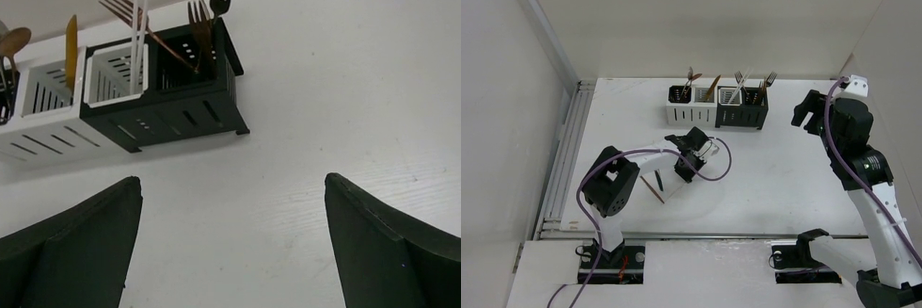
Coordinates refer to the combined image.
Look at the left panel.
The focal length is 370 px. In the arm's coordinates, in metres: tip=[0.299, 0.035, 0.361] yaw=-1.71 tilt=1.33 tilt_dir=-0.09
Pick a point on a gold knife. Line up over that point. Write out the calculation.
Gold knife: pixel (70, 39)
Going straight down, the gripper lands at: (304, 270)
Gap right in the picture ~ -0.260 m
Gap up in the picture ~ 0.269 m
Picture right, in the arm's axes = (cos(yaw), sin(yaw)) = (cos(-1.71), sin(-1.71)) = (-0.139, -0.990)
Picture up, in the arm's axes = (-sin(yaw), cos(yaw)) = (0.990, -0.139)
Move = gap right * picture right + gap up * picture up = -0.260 * (-0.139, -0.990) + 0.269 * (0.990, -0.139) = (0.302, 0.220) m
Goal = tip + move = (0.299, 0.035) + (0.302, 0.220) = (0.601, 0.255) m
Distance to move = sqrt(0.302**2 + 0.220**2) = 0.374 m
Lined up already (within 0.02 m)? 0.374 >= 0.02, so no
